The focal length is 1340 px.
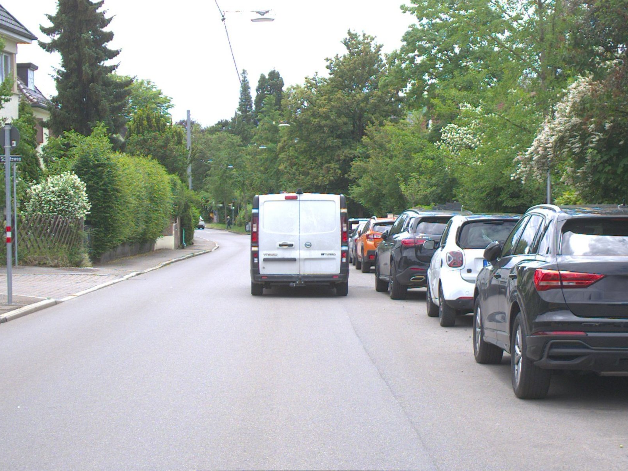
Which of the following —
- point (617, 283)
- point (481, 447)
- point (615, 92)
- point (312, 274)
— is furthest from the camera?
point (312, 274)

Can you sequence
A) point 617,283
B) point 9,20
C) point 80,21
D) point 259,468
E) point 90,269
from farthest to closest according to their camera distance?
1. point 80,21
2. point 9,20
3. point 90,269
4. point 617,283
5. point 259,468

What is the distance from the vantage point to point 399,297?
2452 centimetres

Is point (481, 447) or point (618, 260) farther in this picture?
point (618, 260)

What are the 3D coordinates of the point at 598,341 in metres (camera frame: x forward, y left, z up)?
(10.15, -2.14, -0.80)

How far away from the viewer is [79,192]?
3801 cm

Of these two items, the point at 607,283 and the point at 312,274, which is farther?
the point at 312,274

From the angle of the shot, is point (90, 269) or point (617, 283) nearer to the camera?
point (617, 283)

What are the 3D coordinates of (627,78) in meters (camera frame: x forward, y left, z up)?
(17.64, -4.10, 2.05)

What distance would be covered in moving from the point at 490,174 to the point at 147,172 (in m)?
17.7

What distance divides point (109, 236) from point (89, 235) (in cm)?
379

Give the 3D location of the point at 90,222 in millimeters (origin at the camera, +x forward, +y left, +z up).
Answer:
(38376, 6386, 362)

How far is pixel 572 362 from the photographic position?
1025cm

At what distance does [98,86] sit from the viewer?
187 ft

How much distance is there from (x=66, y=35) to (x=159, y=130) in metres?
10.2

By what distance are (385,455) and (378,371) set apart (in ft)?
14.5

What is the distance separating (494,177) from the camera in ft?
111

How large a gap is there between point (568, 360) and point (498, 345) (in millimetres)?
2988

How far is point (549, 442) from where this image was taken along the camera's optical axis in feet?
29.0

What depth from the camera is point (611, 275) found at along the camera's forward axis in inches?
400

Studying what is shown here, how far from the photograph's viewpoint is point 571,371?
33.8 feet

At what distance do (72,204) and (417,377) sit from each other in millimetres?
26928

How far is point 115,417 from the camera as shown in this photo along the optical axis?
9714 millimetres
